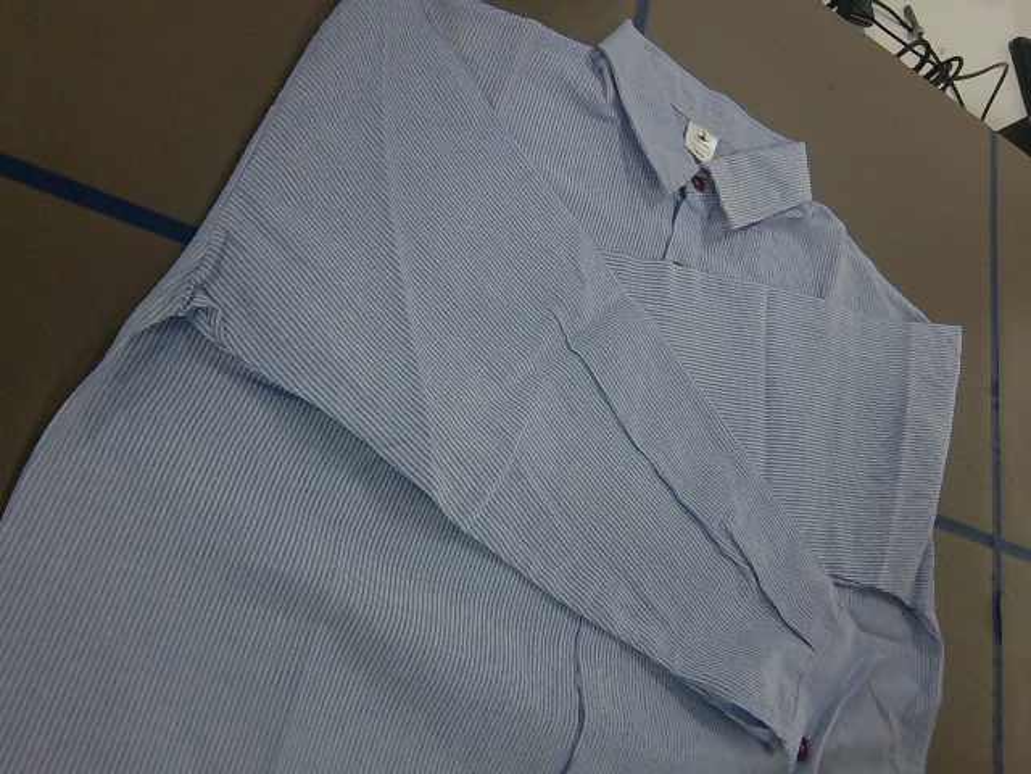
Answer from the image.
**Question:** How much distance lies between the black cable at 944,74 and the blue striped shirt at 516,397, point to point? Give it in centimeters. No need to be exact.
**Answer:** Roughly 66 centimetres.

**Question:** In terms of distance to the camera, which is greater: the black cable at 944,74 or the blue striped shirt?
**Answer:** The black cable.

